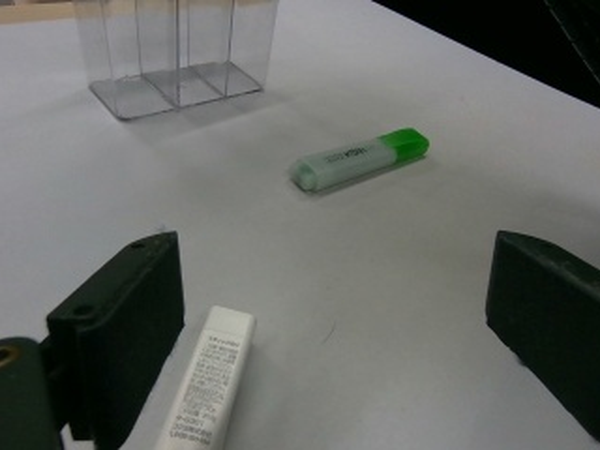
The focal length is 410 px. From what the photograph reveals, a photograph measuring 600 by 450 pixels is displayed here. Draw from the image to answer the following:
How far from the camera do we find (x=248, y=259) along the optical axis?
21.3cm

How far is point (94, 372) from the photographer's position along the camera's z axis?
2.50 inches

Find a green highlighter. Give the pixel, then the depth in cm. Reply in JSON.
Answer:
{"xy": [360, 160], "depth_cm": 27.7}

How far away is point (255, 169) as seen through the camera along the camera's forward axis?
0.268m

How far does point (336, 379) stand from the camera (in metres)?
0.175

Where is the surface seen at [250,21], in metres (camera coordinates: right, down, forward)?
(-0.036, -0.146, 0.292)

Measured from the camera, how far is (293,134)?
0.308 metres

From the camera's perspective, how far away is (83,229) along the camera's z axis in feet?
0.676

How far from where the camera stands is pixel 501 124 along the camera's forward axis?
1.288 feet

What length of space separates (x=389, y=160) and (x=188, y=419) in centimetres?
21.7

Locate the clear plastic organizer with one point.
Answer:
[177,51]

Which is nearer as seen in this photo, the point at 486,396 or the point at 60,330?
the point at 60,330

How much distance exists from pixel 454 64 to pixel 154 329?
50.8cm

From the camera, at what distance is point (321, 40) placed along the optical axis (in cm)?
46.0

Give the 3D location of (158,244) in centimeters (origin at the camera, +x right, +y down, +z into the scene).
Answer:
(-3.1, 0.4, 9.0)

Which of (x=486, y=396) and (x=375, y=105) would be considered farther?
(x=375, y=105)

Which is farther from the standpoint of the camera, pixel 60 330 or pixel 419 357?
pixel 419 357

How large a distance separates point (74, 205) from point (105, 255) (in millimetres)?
41

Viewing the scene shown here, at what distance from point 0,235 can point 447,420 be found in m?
0.221

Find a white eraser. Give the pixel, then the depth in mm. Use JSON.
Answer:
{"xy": [209, 389], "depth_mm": 141}
